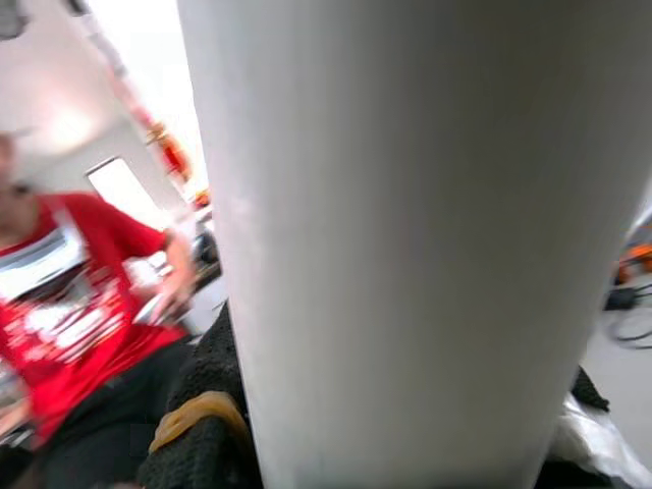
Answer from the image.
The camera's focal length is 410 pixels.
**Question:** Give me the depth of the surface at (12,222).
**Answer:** ~91.3 cm

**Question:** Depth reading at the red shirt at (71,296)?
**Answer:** ~94.8 cm

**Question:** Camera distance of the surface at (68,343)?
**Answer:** ~91.9 cm

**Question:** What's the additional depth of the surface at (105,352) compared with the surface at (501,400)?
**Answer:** ~86.1 cm

